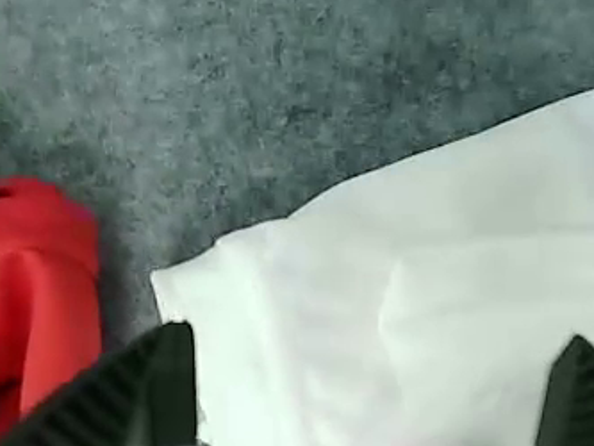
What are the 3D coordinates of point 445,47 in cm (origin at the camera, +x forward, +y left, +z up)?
(22.2, -4.0, 4.8)

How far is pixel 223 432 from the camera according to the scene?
0.197 metres

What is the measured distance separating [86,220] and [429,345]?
93 millimetres

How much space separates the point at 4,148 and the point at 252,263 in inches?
3.26

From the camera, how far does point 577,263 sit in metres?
0.211

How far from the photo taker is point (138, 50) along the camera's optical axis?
22.0 cm

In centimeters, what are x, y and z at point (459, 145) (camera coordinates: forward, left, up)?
(20.9, -4.1, 2.0)

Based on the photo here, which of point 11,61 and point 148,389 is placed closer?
point 148,389

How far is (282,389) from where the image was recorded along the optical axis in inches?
7.68

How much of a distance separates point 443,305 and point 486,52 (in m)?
0.070

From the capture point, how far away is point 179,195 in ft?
0.724

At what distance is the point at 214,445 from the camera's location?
0.198m

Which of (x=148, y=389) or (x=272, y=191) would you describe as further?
(x=272, y=191)

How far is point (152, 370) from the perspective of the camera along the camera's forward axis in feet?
0.378

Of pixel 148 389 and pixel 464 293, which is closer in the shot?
pixel 148 389

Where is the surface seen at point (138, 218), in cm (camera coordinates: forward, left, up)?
(22.1, 4.4, 0.1)

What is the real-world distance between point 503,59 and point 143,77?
3.88 inches

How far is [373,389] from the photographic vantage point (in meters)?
0.203

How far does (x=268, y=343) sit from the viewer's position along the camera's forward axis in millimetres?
192

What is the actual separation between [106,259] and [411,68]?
0.099 metres
